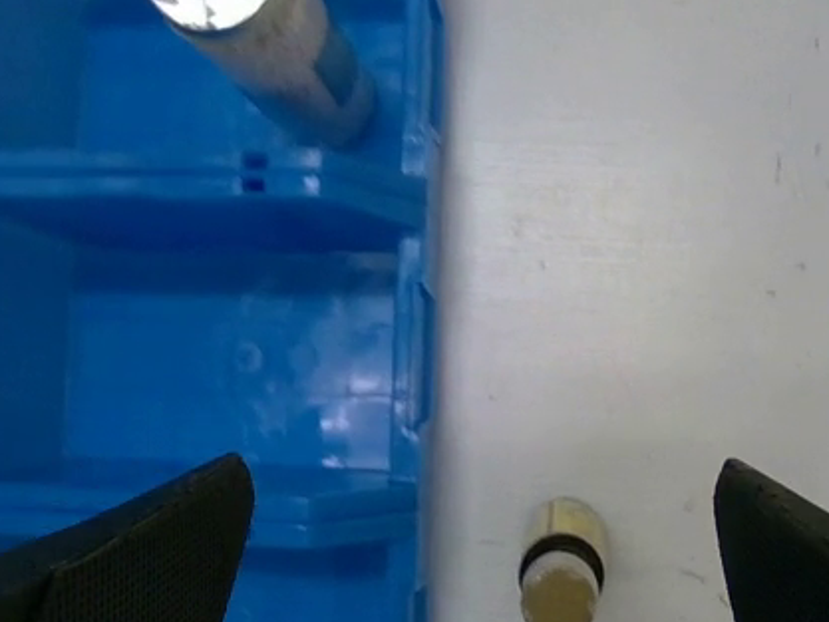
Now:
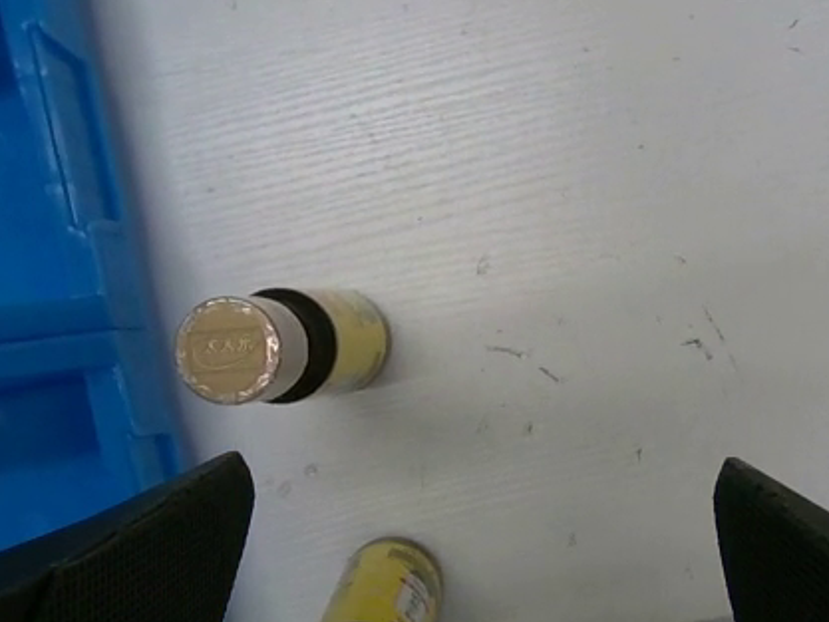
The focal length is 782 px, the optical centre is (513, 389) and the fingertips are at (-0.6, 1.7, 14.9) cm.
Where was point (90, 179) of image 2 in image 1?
[419, 389]
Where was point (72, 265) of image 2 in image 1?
[397, 453]
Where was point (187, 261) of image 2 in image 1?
[463, 449]
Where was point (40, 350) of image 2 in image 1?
[375, 525]
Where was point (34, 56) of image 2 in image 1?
[410, 301]
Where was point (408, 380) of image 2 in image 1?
[612, 580]
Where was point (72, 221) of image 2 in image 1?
[407, 424]
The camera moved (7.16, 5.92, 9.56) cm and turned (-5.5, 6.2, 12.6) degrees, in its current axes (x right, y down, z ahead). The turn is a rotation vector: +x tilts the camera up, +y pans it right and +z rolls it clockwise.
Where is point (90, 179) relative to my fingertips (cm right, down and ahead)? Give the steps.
Match in image 1: (419, 389)
Lens distortion: small
With the camera's turn undone = (419, 389) rotated by (5.5, -6.2, -12.6) degrees = (326, 344)
Shift in x = 326 − 90 = 236 px
Pixels from centre = 326 − 513 = -187 px
Depth = (focal length × move right − pixels from centre × move ahead) / shift = (782 × 7.16 − (-187) × 9.56) / 236 = (5599.12 − (-1787.72)) / 236 = 7386.84 / 236 = 31.3 cm
Right of the camera ≈ -17.2 cm
Down from the camera ≈ -8.5 cm
From the fingertips = (right, down, depth) − fingertips = (-17.2, -8.5, 31.3) − (-0.6, 1.7, 14.9) = (-16.6, -10.2, 16.4) cm
Would closing now pinch that exact spot? no
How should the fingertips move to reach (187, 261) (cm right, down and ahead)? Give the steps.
Match in image 1: (463, 449)
Lens distortion: small
With the camera's turn undone = (463, 449) rotated by (5.5, -6.2, -12.6) degrees = (384, 393)
Shift in x = 384 − 187 = 197 px
Pixels from centre = 384 − 513 = -129 px
Depth = (focal length × move right − pixels from centre × move ahead) / shift = (782 × 7.16 − (-129) × 9.56) / 197 = (5599.12 − (-1233.24)) / 197 = 6832.36 / 197 = 34.7 cm
Right of the camera = (x − centre x) × depth / focal length = (187 − 513) × 34.7 / 782 = -14.5 cm
Down from the camera = (y − centre y) × depth / focal length = (261 − 389) × 34.7 / 782 = -5.7 cm
From the fingertips = (right, down, depth) − fingertips = (-14.5, -5.7, 34.7) − (-0.6, 1.7, 14.9) = (-13.9, -7.4, 19.8) cm
Would closing now pinch that exact spot? no
